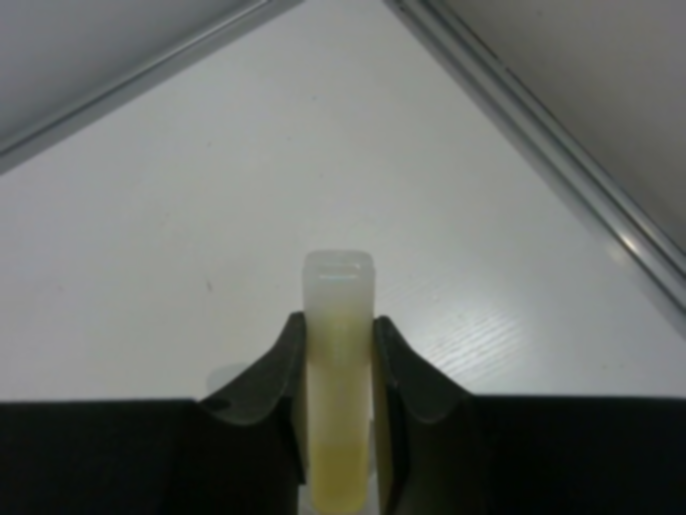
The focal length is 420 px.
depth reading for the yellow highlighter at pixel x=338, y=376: 145 mm
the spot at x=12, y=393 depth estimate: 331 mm
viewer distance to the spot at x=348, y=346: 144 mm
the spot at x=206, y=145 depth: 381 mm
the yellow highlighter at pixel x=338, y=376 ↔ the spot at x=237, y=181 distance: 263 mm
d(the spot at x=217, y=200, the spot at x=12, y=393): 222 mm
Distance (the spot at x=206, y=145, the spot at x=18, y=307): 211 mm
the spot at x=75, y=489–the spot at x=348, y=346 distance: 117 mm
